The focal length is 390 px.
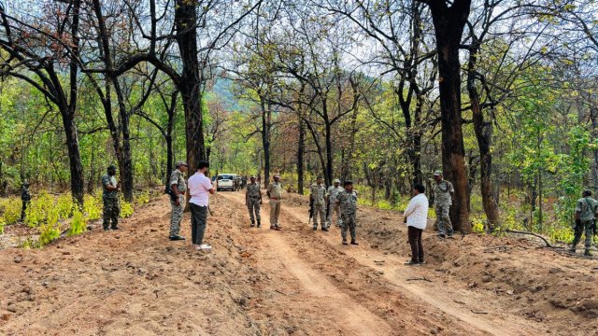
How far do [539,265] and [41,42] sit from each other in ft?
44.2

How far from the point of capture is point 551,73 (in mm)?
11914

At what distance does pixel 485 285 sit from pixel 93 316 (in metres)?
6.75

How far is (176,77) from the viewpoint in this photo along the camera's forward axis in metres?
12.4

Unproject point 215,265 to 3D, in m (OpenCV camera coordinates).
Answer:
(-1.56, 1.82, 7.33)

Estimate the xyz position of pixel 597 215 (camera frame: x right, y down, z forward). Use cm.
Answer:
(805, 127, 1061)

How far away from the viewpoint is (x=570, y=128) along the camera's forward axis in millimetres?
17844

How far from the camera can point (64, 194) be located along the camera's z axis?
2142cm

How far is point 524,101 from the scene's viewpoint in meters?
13.9

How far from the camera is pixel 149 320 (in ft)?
14.3

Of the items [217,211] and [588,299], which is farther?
[217,211]

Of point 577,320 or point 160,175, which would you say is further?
point 160,175

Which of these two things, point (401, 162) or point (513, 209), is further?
point (513, 209)

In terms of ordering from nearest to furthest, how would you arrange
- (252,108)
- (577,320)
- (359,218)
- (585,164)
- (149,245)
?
(577,320), (149,245), (359,218), (585,164), (252,108)

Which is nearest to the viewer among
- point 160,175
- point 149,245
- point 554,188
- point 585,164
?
point 149,245

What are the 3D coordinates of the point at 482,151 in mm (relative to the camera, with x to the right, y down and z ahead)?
(6672, -594, 14305)

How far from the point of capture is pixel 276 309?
598 centimetres

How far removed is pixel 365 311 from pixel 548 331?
98.2 inches

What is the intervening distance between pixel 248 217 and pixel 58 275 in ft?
40.7

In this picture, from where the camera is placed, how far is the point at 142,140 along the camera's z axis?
1492 inches

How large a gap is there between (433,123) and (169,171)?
762 inches

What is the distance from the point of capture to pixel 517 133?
1180 cm

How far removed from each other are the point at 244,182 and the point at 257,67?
27956mm
